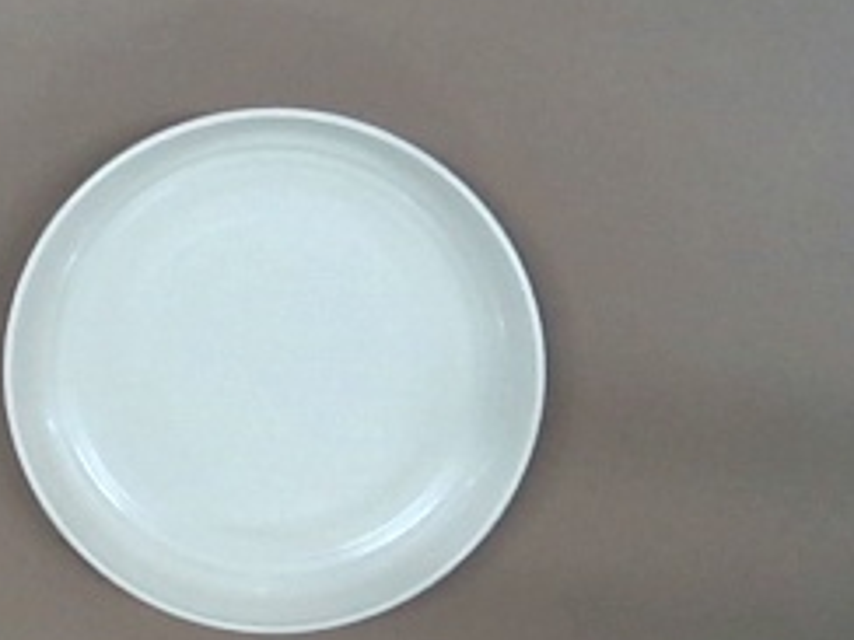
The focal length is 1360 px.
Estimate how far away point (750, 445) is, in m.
0.52
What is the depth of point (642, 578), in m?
0.53
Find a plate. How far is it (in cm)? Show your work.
Pixel: (274, 330)
Edge pixels: (5, 370), (544, 370)
Apparent size = 544 - 5 = 539 px
Real size ≈ 19.8 cm
Depth = focal length · real size / apparent size = 1360 · 19.8 / 539 = 50.0 cm
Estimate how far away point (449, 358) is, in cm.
51.2
